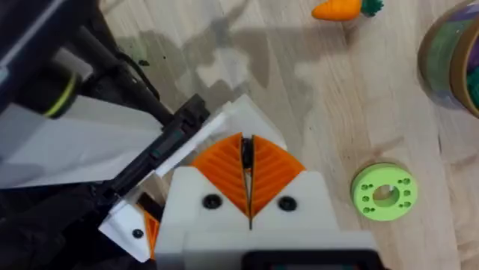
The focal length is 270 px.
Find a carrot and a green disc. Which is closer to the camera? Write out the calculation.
Carrot: at (333, 11), depth ~ 32.1 cm
Green disc: at (385, 209), depth ~ 40.1 cm
Compare the depths: 32.1 < 40.1
Closer to the camera: carrot
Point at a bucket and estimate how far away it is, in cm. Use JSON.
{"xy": [450, 45], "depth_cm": 28.6}
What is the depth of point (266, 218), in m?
0.117
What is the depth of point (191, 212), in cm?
13.1
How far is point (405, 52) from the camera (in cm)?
35.4
